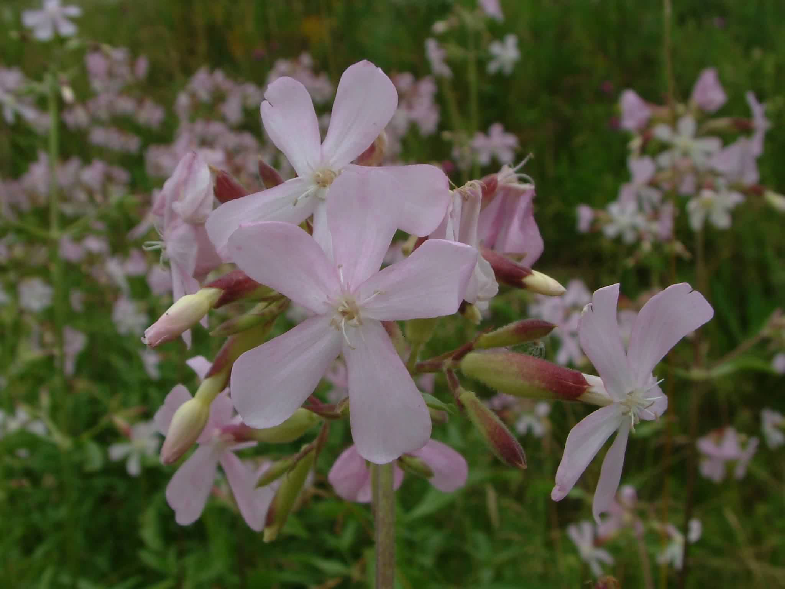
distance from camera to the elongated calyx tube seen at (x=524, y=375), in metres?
0.164 metres
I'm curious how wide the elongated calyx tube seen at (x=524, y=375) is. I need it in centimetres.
0.6 centimetres
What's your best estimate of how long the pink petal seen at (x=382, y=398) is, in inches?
0.8 inches
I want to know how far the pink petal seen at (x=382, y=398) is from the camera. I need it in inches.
5.8 inches
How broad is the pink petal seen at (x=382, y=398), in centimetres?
0.9 centimetres
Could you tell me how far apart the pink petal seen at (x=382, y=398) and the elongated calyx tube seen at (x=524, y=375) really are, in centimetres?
2.7 centimetres
